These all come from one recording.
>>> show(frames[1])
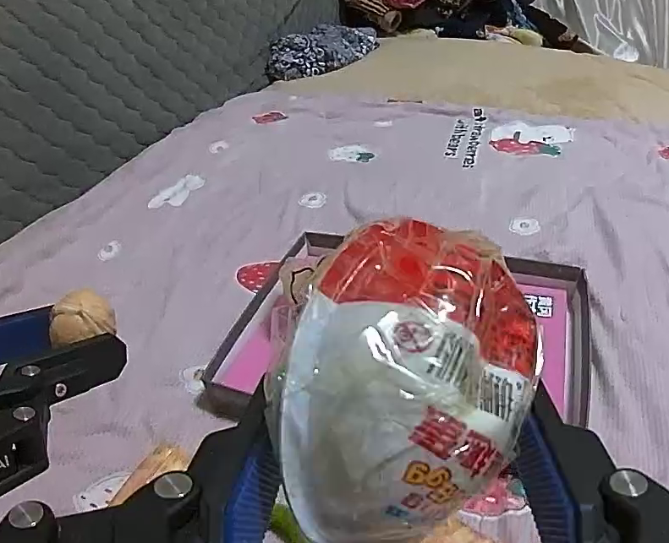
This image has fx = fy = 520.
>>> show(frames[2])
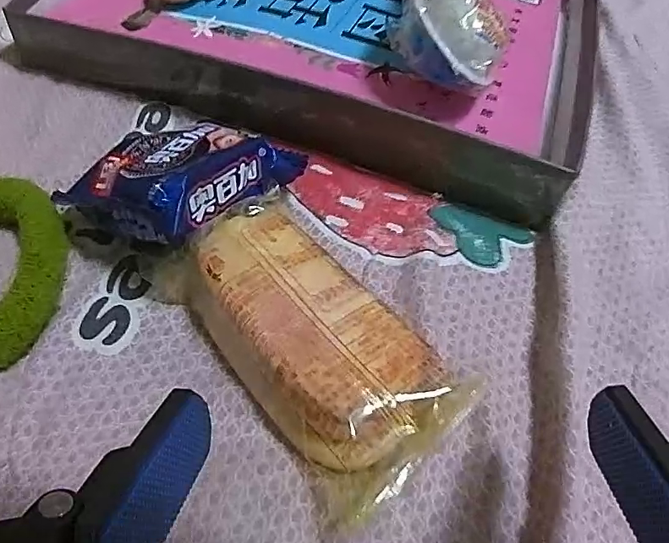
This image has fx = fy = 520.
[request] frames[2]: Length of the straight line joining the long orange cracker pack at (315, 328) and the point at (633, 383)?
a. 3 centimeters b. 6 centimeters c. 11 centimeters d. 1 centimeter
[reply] c
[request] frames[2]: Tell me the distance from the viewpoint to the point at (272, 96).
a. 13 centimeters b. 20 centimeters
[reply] b
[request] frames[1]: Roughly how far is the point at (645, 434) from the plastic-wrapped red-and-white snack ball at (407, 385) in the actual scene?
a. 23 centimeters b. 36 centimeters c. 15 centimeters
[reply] b
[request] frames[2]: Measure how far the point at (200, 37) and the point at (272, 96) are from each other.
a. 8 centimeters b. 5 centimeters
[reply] a
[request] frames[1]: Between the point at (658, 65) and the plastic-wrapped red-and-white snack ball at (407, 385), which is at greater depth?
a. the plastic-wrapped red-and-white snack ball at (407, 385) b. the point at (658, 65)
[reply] b
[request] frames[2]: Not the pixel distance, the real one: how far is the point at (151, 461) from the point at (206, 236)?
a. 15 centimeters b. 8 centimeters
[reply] b
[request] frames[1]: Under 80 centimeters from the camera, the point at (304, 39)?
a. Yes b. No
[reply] b
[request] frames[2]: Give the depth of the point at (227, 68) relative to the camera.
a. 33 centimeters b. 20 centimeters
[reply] b
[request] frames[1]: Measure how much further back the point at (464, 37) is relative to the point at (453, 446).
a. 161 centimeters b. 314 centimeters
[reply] a
